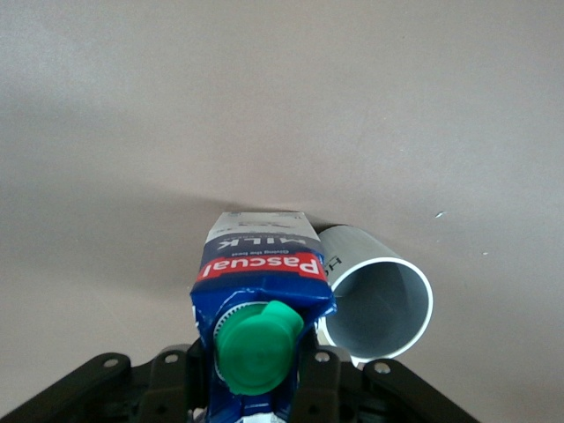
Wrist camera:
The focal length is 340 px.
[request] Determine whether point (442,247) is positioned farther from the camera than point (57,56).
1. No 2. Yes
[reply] 2. Yes
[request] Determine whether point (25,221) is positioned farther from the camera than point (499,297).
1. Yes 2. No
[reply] 2. No
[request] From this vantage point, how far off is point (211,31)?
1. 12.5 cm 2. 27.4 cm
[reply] 2. 27.4 cm
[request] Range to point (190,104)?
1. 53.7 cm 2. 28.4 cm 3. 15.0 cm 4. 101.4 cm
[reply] 2. 28.4 cm
